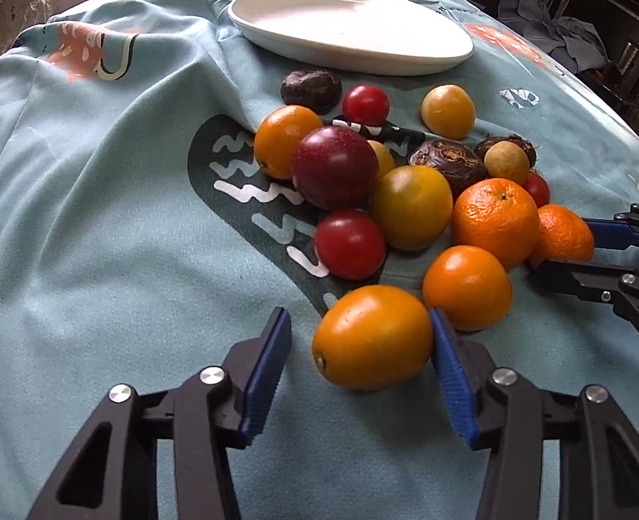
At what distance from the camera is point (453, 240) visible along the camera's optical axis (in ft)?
0.478

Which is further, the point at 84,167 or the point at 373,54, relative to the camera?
the point at 373,54

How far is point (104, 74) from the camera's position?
0.209m

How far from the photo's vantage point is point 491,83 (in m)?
0.263

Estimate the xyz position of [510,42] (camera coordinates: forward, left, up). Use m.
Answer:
(0.343, -0.278, 0.322)

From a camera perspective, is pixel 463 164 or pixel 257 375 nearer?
pixel 257 375

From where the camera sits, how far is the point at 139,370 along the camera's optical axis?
112 mm

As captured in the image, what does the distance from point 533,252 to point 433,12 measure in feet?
1.132

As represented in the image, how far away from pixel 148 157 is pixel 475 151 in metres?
0.202

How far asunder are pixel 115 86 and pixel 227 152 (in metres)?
0.140

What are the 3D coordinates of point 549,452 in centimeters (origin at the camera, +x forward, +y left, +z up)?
(9.9, -9.7, -9.0)

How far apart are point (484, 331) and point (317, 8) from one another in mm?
398

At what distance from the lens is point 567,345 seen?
0.128m

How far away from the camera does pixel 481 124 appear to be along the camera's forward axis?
210 millimetres

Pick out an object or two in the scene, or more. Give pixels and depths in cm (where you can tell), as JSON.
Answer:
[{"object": "cluttered shelf", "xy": [616, 15]}, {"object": "printed blue tablecloth", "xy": [92, 222], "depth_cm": 14.1}]

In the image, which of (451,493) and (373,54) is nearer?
(451,493)

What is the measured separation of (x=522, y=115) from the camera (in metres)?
0.239

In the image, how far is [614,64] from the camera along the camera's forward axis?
1.945 ft
